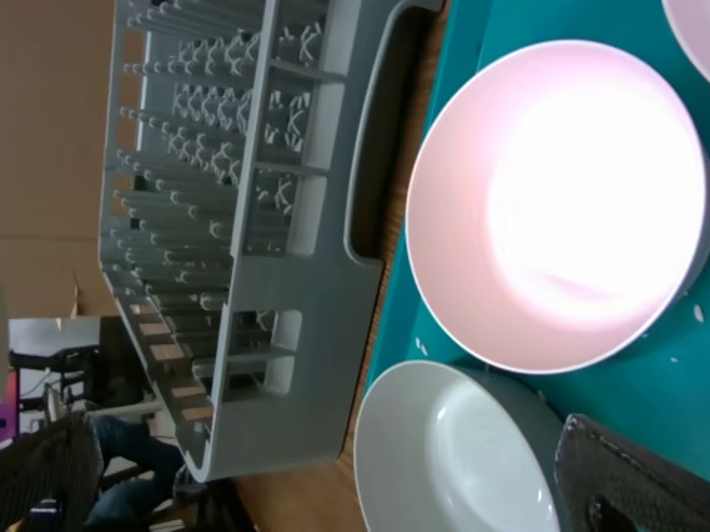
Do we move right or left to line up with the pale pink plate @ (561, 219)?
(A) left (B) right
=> (B) right
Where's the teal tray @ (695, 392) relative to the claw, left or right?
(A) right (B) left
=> (A) right
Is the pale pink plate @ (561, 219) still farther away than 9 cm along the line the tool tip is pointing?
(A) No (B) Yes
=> (B) Yes
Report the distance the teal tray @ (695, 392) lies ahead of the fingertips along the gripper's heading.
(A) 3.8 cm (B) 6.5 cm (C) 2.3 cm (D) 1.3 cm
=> (B) 6.5 cm
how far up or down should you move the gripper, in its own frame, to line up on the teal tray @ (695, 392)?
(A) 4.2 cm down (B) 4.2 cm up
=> (A) 4.2 cm down
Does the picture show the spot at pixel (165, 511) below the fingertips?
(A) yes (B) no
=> (A) yes
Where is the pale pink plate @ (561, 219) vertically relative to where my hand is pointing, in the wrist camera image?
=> 0.5 cm up
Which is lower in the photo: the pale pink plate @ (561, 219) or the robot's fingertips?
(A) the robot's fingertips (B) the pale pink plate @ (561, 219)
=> (A) the robot's fingertips
